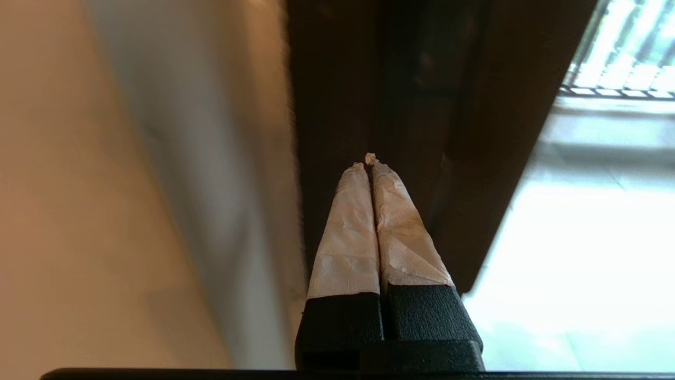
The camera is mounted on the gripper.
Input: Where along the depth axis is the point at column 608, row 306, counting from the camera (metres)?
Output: approximately 1.21 m
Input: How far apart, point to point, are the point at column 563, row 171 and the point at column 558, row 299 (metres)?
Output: approximately 0.81 m
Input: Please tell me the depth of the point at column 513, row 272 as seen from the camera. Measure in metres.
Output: approximately 1.33 m
